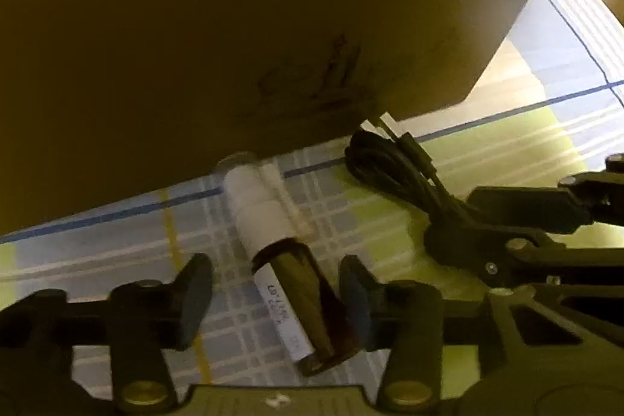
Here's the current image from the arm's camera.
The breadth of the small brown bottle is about 2 cm.
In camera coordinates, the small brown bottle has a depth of 13 cm.
